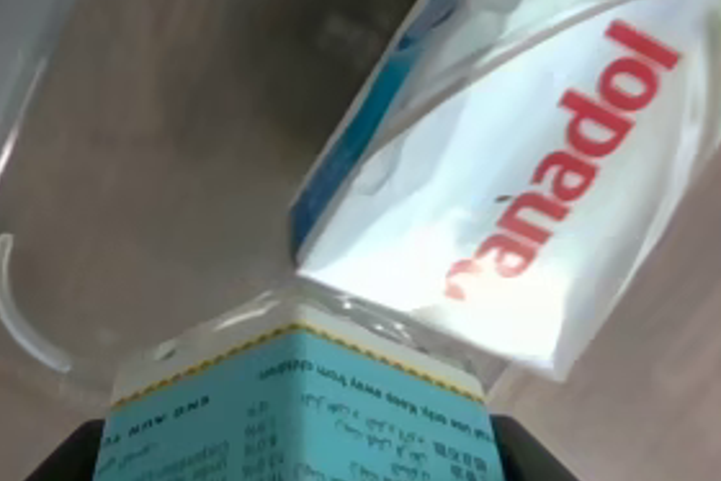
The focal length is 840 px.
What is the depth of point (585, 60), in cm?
11.1
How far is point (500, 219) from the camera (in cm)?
12.1
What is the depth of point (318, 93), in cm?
14.8
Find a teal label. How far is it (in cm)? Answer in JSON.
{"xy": [302, 443], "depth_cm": 6.9}
